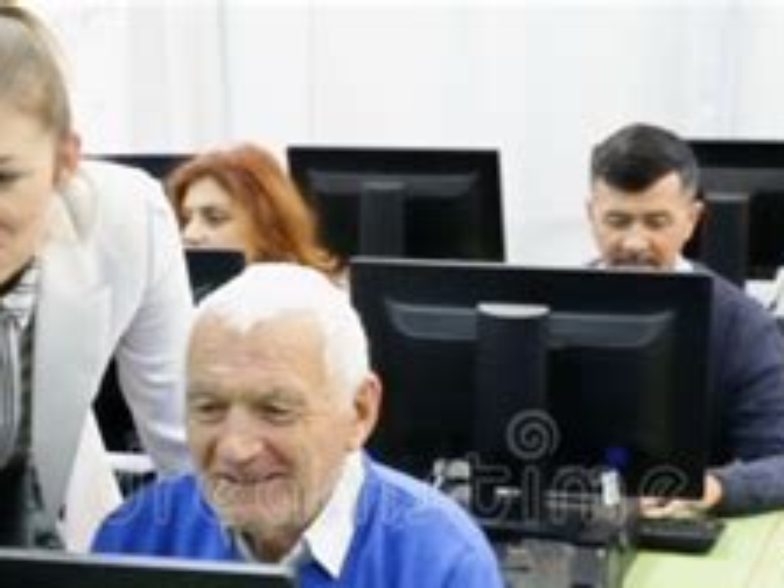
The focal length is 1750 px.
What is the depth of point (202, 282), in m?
2.910
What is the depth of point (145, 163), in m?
4.664
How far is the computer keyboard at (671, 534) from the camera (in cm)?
278.5
